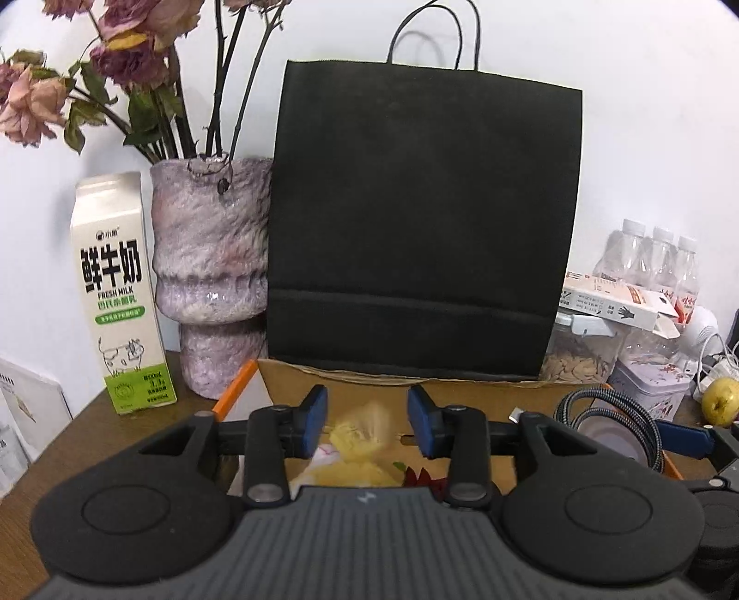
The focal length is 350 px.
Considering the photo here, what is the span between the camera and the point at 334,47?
11.80 inches

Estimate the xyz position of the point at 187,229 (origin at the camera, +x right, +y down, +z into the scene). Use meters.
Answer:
(-0.147, -0.064, 0.250)

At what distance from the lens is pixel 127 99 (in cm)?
23.4

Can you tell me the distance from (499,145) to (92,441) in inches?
17.33

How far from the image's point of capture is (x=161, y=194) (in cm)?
24.3

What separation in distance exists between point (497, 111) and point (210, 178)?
231mm

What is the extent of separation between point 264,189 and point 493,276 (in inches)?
7.98

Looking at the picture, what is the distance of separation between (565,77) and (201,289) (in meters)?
0.457

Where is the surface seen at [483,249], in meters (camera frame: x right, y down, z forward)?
(0.092, -0.046, 0.259)

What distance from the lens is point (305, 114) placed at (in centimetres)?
23.7

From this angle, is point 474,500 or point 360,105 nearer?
point 474,500

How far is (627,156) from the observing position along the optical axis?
314 millimetres

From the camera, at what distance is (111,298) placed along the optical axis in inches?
9.59

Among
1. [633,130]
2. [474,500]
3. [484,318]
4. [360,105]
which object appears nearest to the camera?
[474,500]

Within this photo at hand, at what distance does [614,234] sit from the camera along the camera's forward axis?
34.8cm

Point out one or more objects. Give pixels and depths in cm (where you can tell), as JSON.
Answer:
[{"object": "milk carton", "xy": [118, 296], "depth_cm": 24.7}, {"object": "mottled purple vase", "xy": [210, 273], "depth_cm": 26.5}, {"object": "black paper bag", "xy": [423, 222], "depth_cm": 25.9}, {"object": "wooden table", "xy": [79, 443]}]

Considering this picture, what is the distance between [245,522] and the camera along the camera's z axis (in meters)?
0.049
